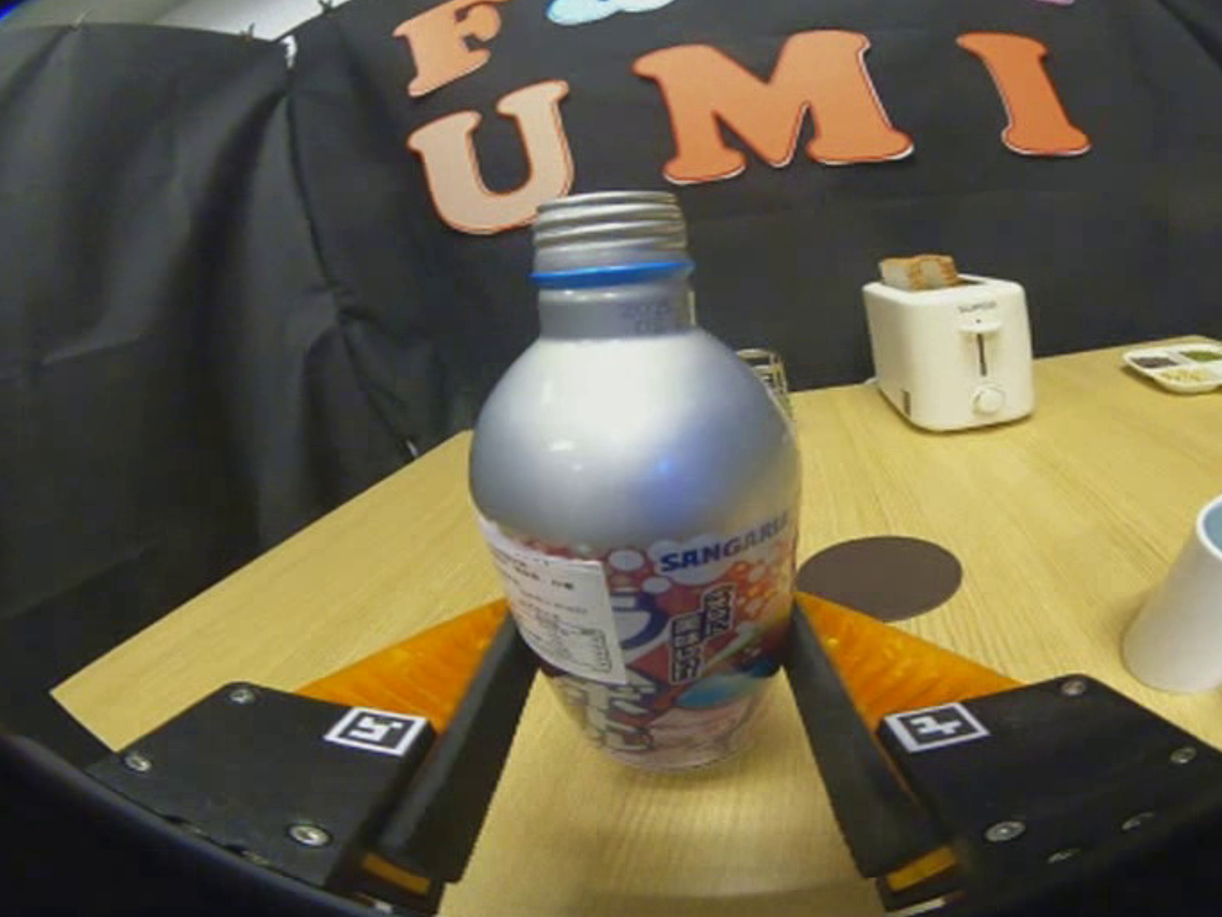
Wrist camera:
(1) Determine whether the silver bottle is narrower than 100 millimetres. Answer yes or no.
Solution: yes
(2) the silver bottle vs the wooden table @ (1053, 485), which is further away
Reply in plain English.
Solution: The wooden table is further.
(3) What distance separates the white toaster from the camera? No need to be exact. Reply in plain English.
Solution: Close to 486 millimetres.
